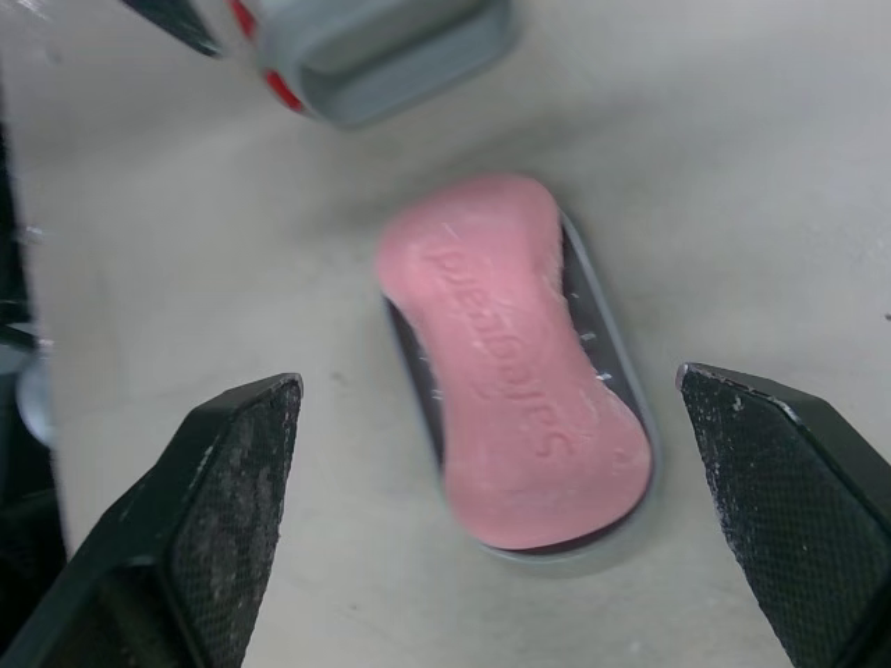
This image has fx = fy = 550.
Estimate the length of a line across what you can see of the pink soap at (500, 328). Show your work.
Physical span ≈ 8.8 cm
Opposite edges: (453, 186), (570, 539)
Span in pixels = sqrt((570 - 453)^2 + (539 - 186)^2) = 372 px
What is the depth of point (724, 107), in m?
0.152
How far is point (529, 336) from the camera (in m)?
0.122
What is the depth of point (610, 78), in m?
0.160
